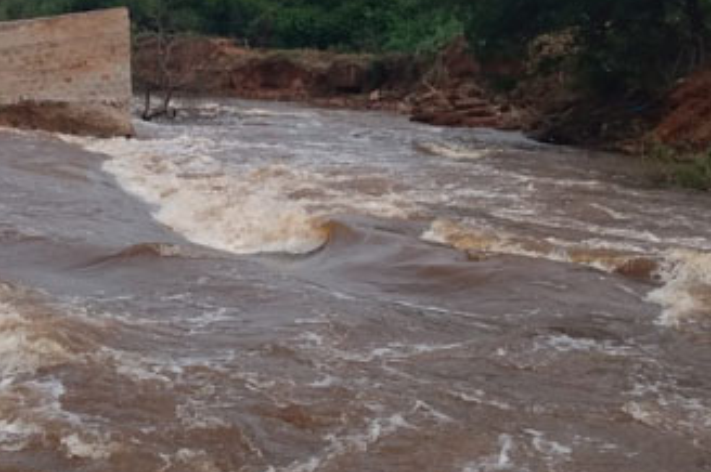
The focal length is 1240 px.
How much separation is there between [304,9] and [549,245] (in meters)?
43.7

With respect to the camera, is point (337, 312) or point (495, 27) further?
point (495, 27)

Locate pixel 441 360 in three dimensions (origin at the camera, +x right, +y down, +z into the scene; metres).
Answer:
(0.50, 0.74, 7.47)

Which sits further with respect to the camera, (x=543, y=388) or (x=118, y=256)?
(x=118, y=256)

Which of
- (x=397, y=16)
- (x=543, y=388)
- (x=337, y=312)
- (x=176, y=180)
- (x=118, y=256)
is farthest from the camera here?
(x=397, y=16)

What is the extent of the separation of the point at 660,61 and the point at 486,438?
72.4ft

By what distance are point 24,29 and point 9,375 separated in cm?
1813

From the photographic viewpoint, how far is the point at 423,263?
34.3 ft

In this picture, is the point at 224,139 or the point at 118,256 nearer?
the point at 118,256

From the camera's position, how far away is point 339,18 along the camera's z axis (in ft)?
170

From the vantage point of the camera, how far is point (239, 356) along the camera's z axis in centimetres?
721

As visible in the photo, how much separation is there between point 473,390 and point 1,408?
2.55 metres

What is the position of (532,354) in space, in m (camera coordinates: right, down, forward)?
(1.05, 0.72, 7.69)

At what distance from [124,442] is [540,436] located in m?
2.02

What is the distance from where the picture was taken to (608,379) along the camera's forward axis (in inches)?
283

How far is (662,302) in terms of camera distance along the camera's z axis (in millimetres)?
9350

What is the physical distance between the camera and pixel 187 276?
31.5ft

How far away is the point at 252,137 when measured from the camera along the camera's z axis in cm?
2551

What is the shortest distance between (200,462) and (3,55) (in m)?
19.4

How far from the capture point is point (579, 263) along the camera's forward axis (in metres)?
10.7

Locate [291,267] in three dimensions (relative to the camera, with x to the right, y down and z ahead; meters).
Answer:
(-0.54, 0.27, 10.54)

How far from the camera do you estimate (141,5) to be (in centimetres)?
5320

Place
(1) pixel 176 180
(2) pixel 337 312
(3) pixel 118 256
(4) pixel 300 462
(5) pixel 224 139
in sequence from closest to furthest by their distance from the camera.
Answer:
(4) pixel 300 462 < (2) pixel 337 312 < (3) pixel 118 256 < (1) pixel 176 180 < (5) pixel 224 139
